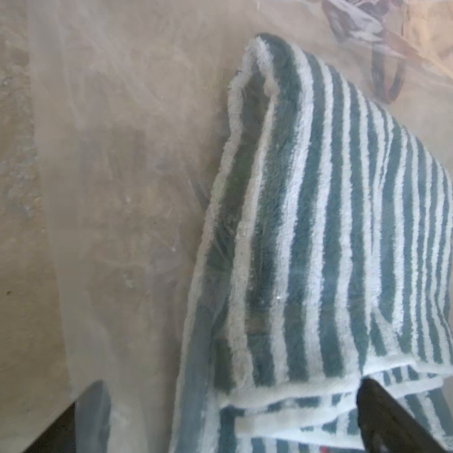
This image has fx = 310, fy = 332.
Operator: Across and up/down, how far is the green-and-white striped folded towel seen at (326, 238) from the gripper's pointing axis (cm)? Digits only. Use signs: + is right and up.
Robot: [+3.8, +2.1]
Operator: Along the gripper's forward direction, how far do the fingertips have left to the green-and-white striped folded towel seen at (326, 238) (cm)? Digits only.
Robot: 5.5
